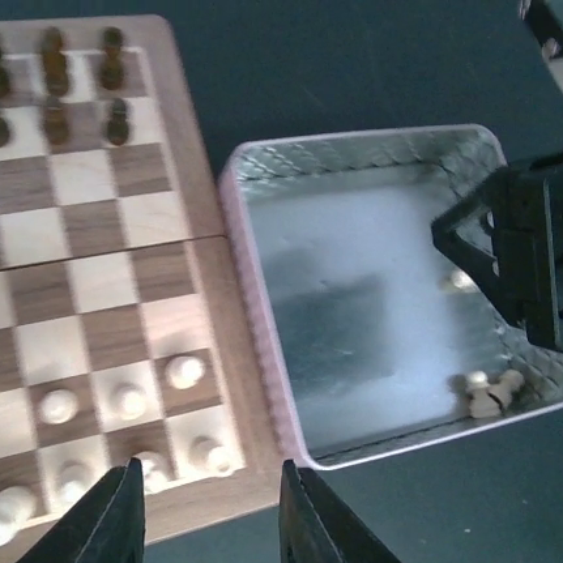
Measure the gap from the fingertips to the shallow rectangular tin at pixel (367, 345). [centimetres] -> My estimate: 23.3 cm.
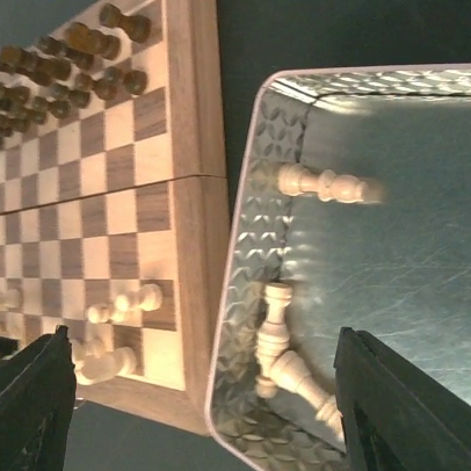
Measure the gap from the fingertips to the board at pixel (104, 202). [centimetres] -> My estimate: 22.8 cm.
